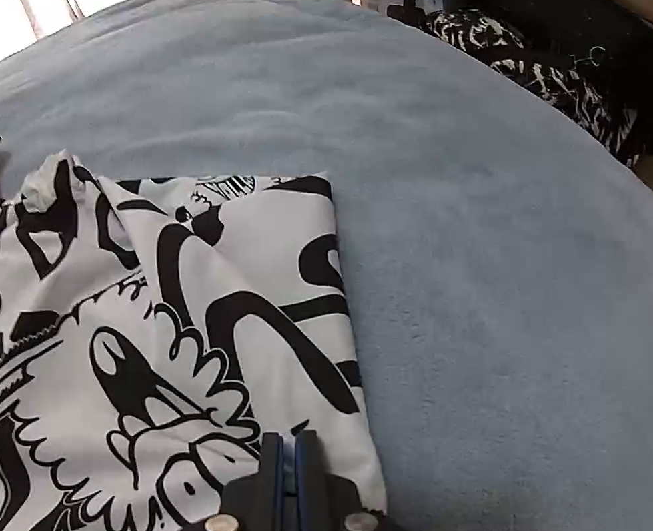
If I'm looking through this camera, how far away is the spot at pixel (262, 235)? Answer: about 0.185 m
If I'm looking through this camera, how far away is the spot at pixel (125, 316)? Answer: about 0.155 m
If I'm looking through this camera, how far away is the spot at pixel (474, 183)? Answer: about 0.239 m
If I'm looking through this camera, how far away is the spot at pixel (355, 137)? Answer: about 0.275 m
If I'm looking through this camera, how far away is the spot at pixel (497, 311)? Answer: about 0.172 m
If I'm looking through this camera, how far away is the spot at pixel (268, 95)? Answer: about 0.335 m
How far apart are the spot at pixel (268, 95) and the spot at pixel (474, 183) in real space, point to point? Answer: about 0.195 m
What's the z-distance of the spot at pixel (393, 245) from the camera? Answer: about 0.199 m
